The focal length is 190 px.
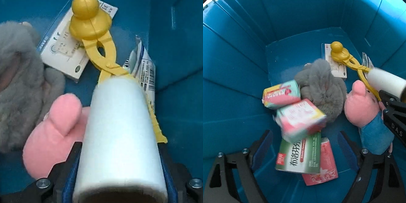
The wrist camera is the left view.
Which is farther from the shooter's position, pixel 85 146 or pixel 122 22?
pixel 122 22

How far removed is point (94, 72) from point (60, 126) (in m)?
0.104

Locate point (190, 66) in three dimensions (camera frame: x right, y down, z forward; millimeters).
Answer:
(79, -32, 154)

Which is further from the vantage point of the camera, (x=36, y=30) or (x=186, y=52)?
(x=36, y=30)

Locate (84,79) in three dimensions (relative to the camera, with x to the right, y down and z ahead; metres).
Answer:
(-0.022, -0.029, 0.240)

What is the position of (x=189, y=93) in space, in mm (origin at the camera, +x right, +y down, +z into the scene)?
(77, -7, 154)

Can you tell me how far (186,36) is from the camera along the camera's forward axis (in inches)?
6.37

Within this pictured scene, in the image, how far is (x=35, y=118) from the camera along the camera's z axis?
20.4cm

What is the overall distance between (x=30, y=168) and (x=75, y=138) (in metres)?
0.054

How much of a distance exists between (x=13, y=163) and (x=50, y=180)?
172 mm

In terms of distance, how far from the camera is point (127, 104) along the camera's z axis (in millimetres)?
118

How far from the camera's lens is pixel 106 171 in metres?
0.082

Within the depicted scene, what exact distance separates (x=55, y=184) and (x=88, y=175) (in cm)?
1.6

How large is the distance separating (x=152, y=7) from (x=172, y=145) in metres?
0.200

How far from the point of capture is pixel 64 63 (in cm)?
22.8

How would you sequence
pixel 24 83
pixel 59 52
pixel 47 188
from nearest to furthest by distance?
pixel 47 188
pixel 24 83
pixel 59 52

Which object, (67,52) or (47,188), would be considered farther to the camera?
(67,52)

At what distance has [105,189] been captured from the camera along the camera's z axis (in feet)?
0.256

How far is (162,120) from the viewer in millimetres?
197

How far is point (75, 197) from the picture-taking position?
0.265ft

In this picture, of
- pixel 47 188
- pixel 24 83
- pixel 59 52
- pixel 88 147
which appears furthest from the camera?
pixel 59 52

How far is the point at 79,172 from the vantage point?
90mm

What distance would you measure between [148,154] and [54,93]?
0.506ft
